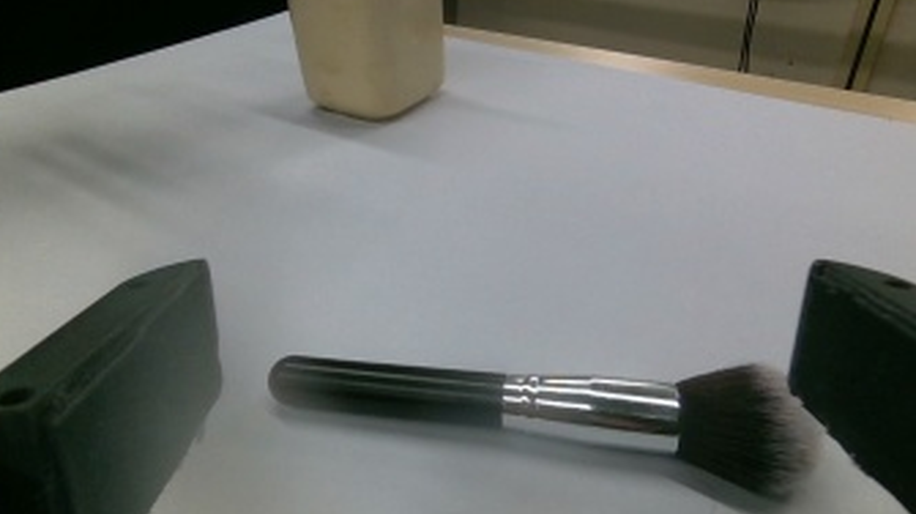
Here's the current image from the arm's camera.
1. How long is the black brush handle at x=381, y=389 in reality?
3.0 inches
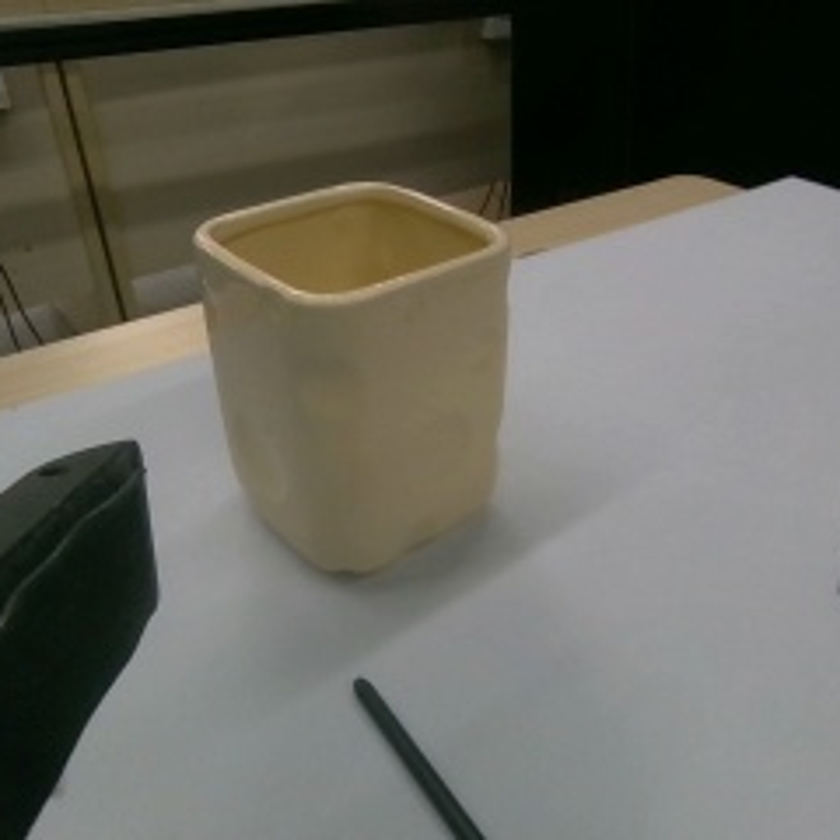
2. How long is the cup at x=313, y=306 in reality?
5.2 inches
